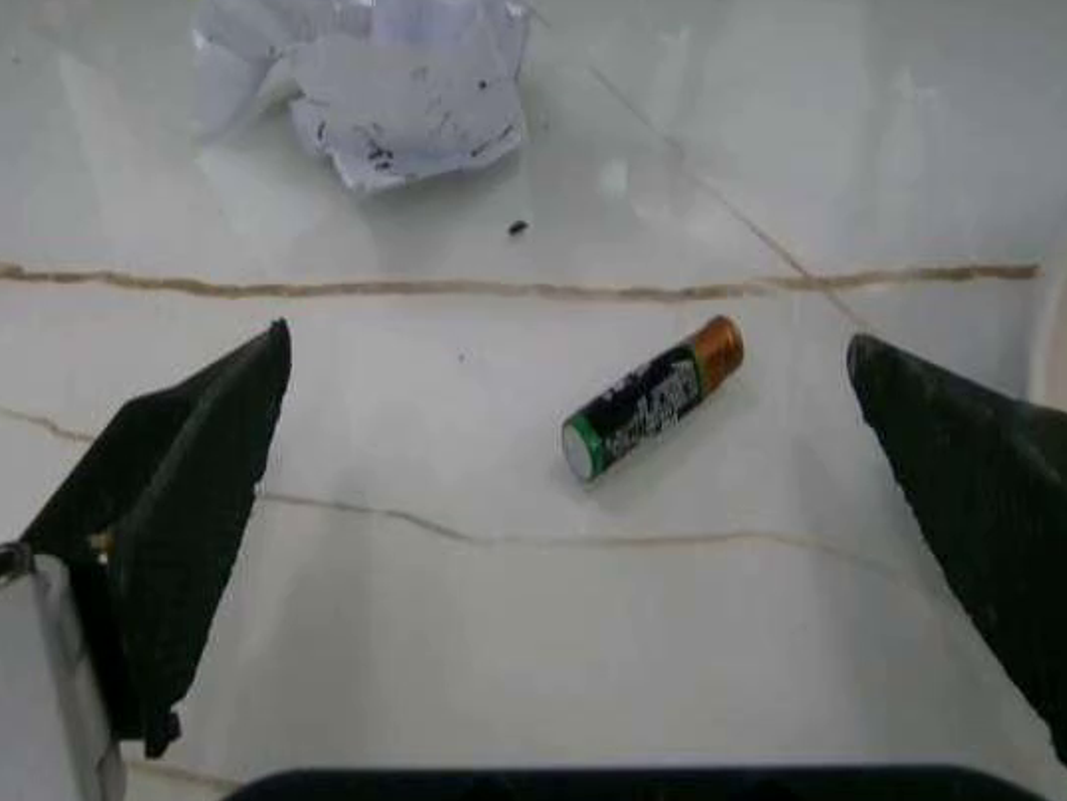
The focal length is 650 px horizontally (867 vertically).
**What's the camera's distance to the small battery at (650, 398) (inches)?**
5.2

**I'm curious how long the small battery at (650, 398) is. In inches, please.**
1.8

